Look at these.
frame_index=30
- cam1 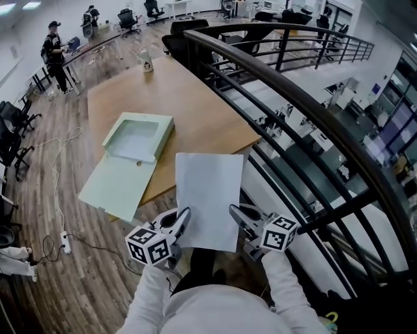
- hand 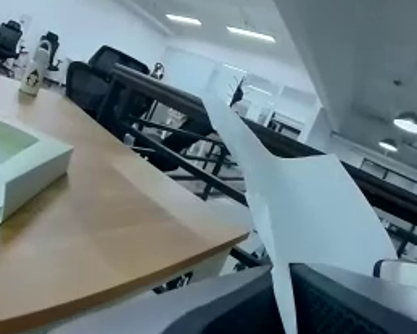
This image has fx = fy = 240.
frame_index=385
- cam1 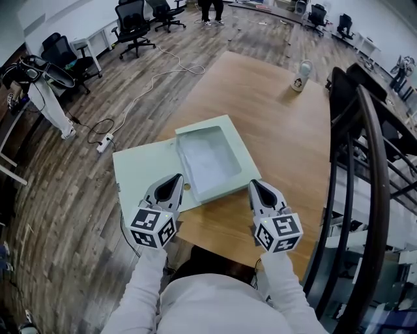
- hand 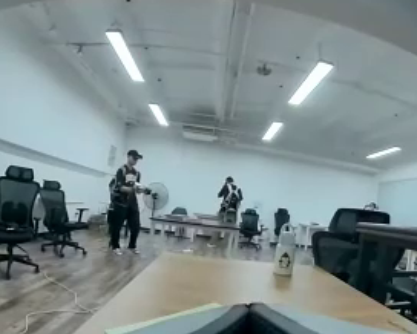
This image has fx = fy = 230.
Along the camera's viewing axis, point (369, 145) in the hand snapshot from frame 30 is 5.73 meters out.
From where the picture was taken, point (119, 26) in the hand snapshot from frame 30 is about 5.93 meters away.
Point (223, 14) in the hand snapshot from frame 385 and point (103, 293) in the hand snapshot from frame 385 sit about 3.55 meters from each other.
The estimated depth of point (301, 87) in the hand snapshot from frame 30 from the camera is 5.61 meters.
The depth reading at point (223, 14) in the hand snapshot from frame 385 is 2.83 meters.
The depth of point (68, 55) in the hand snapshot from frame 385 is 3.53 meters.
